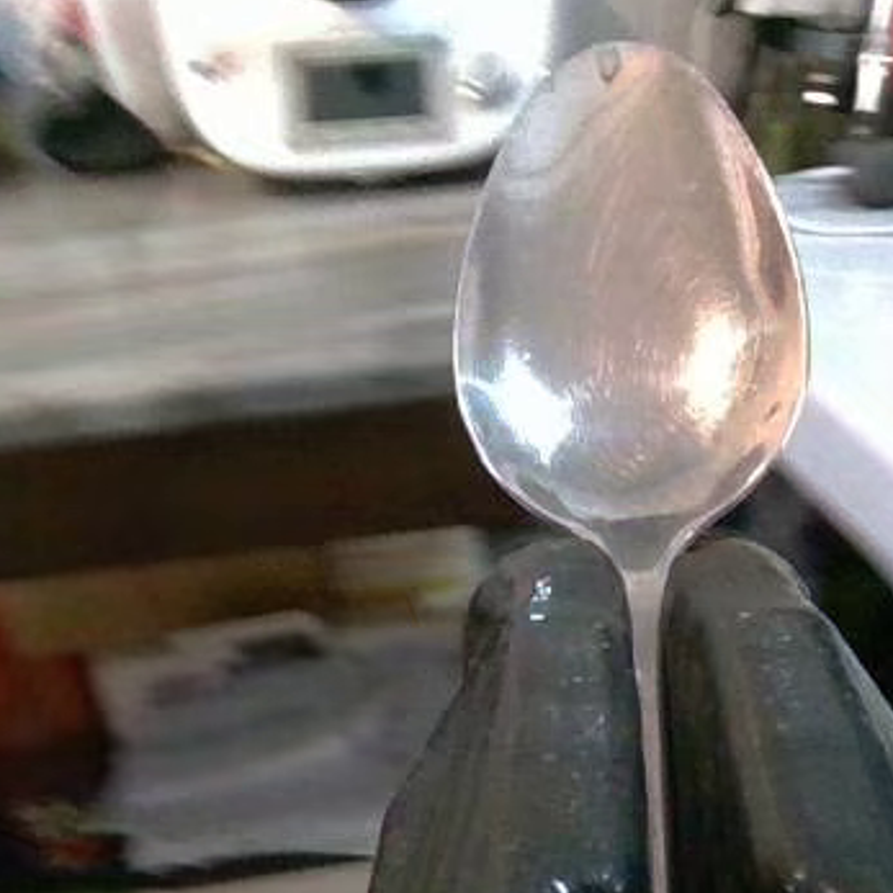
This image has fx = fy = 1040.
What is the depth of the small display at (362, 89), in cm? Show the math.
Real span ≈ 8.1 cm
Edge pixels: (304, 94), (422, 84)
Span in the image = √((422 − 304)² + (94 − 84)²) = 118 px
Distance = focal length × real span ÷ span in the image = 1040 × 8.1 ÷ 118 = 71.4 cm
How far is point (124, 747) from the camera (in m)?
0.840
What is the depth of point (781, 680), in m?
0.069
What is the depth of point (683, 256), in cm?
11.3
